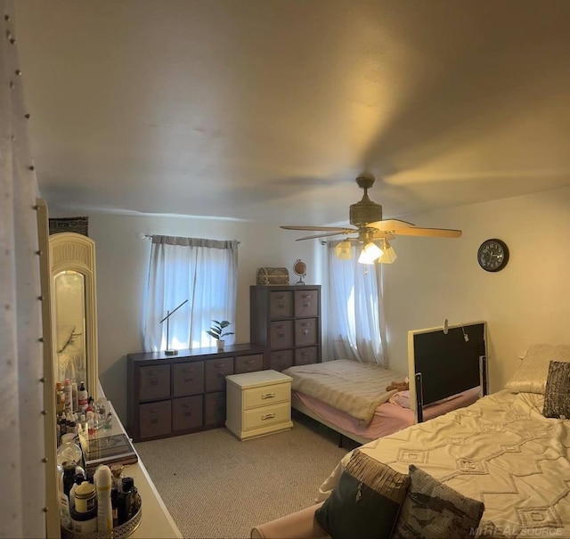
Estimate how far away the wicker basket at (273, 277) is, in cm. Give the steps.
Edges: (256, 276), (289, 276)
True size ≈ 41.6 cm
Size in pixels = 289 - 256 = 33 px
Focal length ≈ 400 px
Distance from the camera = focal length * true size / size in pixels = 400 * 41.6 / 33 = 504.2 cm
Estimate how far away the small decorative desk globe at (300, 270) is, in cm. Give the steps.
Edges: (299, 259), (299, 284)
True size ≈ 33.9 cm
Size in pixels = 284 - 259 = 25 px
Distance from the camera = focal length * true size / size in pixels = 400 * 33.9 / 25 = 542.4 cm
